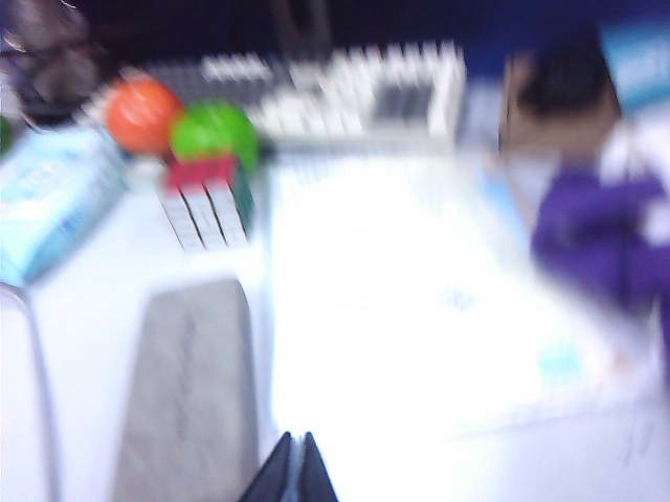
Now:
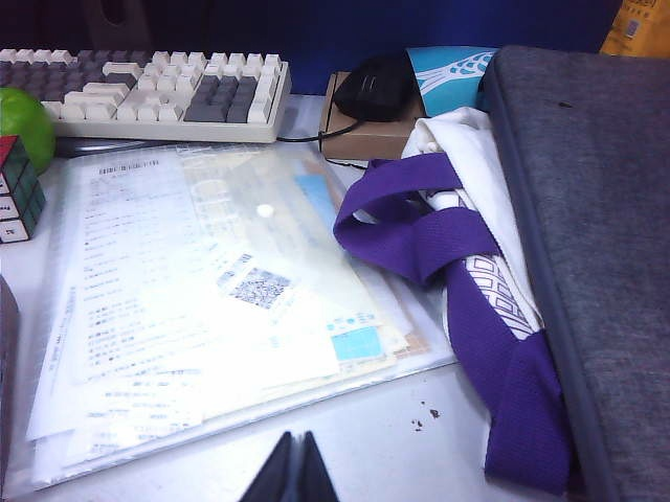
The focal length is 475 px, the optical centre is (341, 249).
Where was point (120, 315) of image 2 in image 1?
[333, 319]
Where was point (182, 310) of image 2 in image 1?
[385, 318]
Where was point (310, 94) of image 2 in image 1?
[483, 88]
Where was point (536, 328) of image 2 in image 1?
out of view
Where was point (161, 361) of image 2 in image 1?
[373, 366]
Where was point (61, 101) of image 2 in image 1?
[262, 116]
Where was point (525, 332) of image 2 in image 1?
out of view
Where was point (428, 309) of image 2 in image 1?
[635, 336]
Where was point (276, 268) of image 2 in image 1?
[468, 282]
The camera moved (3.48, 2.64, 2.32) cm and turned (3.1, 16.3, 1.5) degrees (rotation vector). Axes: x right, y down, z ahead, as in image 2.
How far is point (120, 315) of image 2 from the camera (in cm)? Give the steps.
Same point in image 1: (333, 319)
Lens distortion: small
With the camera's turn undone = (333, 319) rotated by (-3.1, -16.3, -1.5) degrees = (195, 352)
Parallax in x = 195 - 120 = 75 px
Pixels from centre = 195 - 341 = -146 px
Depth = (focal length * move right - pixels from centre * move ahead) / parallax = (475 * 3.48 - (-146) * 2.32) / 75 = (1653 - (-338.72)) / 75 = 1991.72 / 75 = 26.6 cm
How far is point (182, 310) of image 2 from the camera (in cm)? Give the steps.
Same point in image 1: (385, 318)
Lens distortion: small
With the camera's turn undone = (385, 318) rotated by (-3.1, -16.3, -1.5) degrees = (251, 346)
Parallax in x = 251 - 182 = 69 px
Pixels from centre = 251 - 341 = -90 px
Depth = (focal length * move right - pixels from centre * move ahead) / parallax = (475 * 3.48 - (-90) * 2.32) / 69 = (1653 - (-208.8)) / 69 = 1861.8 / 69 = 27.0 cm
